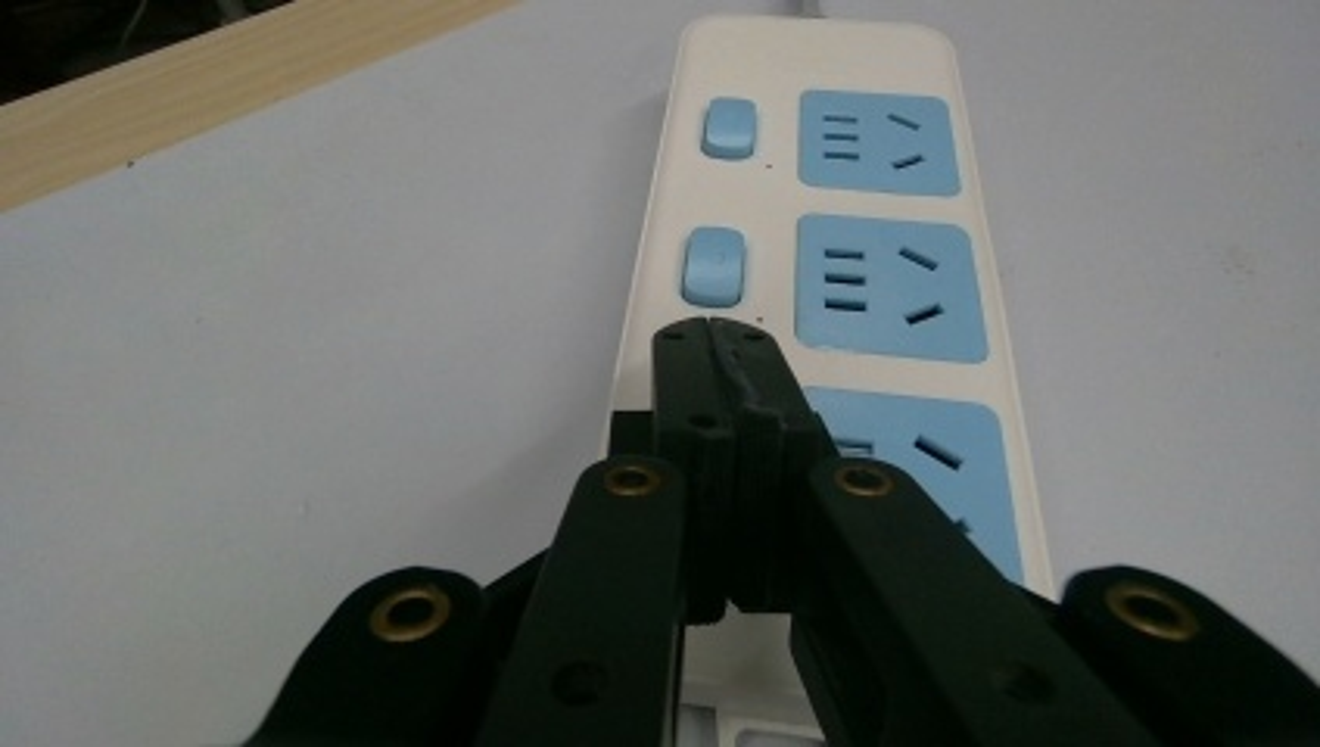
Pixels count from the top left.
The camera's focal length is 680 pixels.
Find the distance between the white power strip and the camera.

14.4 cm.

